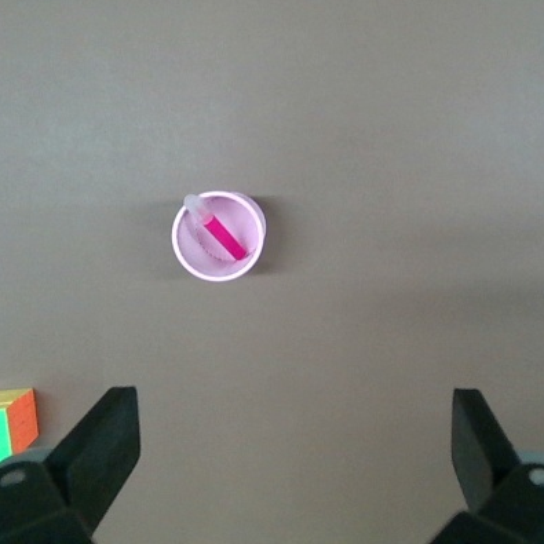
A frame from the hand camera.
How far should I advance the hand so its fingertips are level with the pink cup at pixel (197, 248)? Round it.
The pink cup at pixel (197, 248): 43 cm.

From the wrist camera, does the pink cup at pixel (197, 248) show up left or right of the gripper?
My answer: left.

